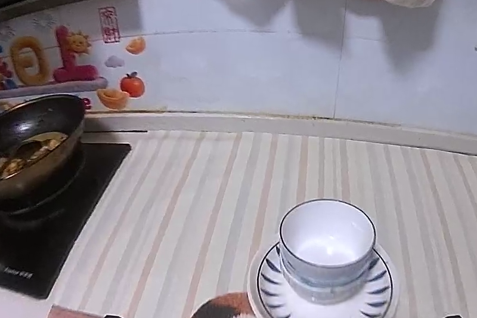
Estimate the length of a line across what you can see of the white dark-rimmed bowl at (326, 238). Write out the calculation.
Actual size ≈ 13.8 cm
Edges: (327, 198), (327, 303)
Size in pixels = 303 - 198 = 105 px
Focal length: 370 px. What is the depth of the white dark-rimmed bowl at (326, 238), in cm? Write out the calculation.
Distance from the camera = focal length · actual size / size in pixels = 370 · 13.8 / 105 = 48.6 cm
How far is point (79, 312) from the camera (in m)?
0.476
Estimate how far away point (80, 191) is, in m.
0.660
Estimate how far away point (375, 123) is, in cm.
78.3
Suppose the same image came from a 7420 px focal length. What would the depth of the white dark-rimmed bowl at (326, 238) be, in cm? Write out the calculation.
Distance from the camera = focal length · actual size / size in pixels = 7420 · 13.8 / 105 = 975.2 cm
